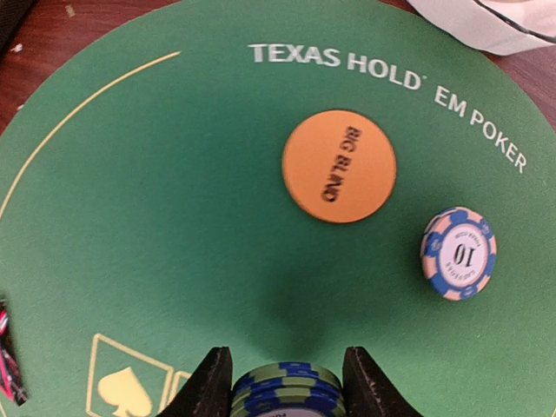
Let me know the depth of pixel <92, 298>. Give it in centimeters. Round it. 12 centimeters
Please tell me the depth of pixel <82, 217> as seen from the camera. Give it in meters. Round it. 0.12 meters
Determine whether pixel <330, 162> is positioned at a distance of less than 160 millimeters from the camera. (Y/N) Y
